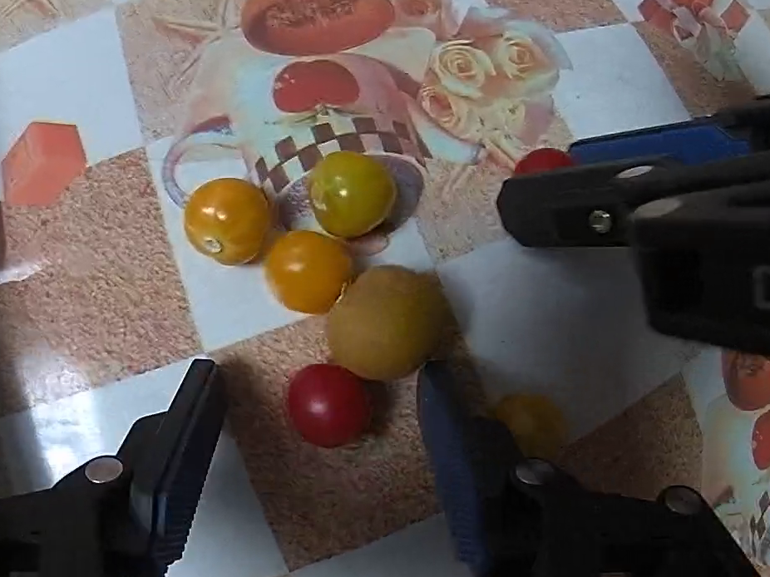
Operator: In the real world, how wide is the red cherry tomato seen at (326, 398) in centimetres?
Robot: Best guess: 1.9 cm.
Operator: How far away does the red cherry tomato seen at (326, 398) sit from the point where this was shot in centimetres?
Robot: That's 11.1 cm.
